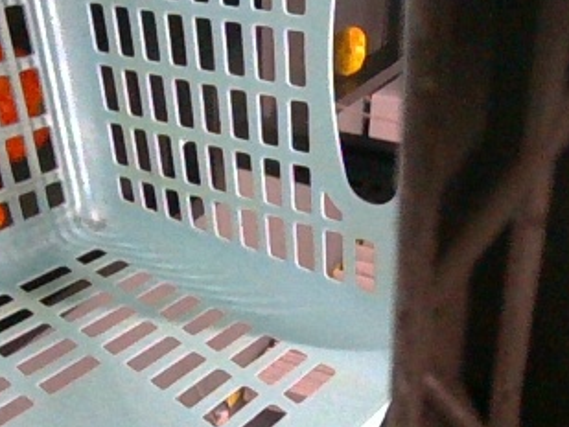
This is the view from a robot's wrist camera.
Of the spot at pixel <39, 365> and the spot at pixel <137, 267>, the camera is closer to the spot at pixel <39, 365>.
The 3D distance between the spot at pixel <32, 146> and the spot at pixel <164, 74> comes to 7.7cm.
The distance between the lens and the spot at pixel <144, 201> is 36.6cm.
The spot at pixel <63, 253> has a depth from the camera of 36.9cm.
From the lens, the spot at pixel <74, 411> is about 27.8cm away.
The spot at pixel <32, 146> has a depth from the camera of 35.2cm.
